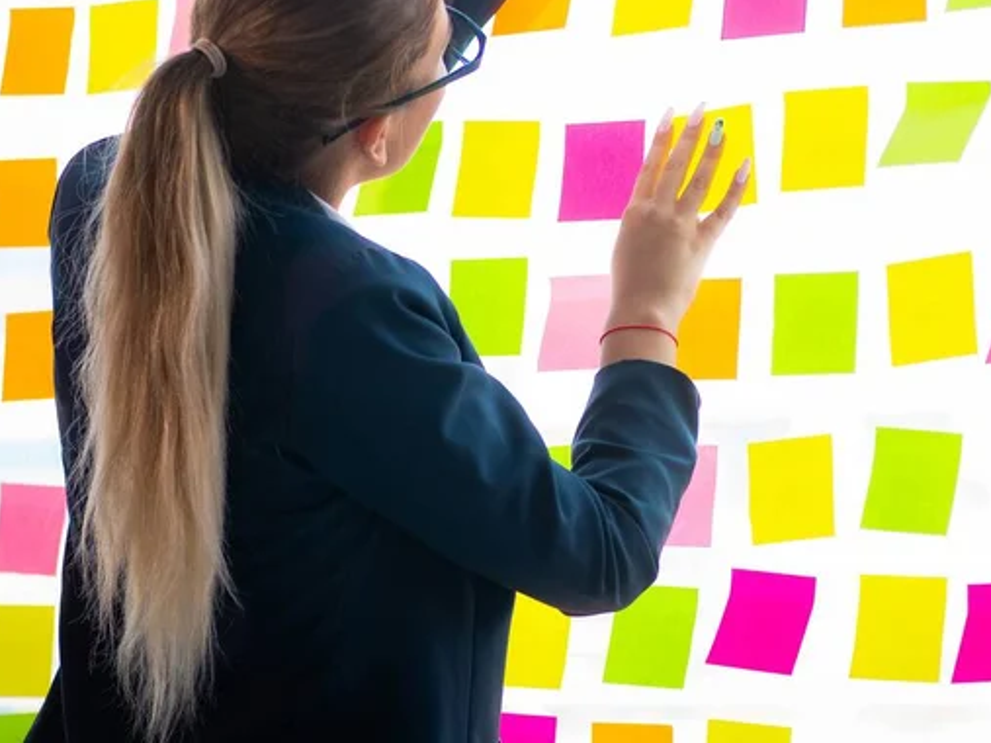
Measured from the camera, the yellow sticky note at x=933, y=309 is 5.3 ft away.
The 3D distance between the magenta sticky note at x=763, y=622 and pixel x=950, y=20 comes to 1.6 ft.
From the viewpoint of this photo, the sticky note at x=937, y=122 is 5.3 ft away.
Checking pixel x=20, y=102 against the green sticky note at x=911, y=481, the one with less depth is the green sticky note at x=911, y=481.
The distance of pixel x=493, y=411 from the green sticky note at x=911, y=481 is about 1.3 ft.
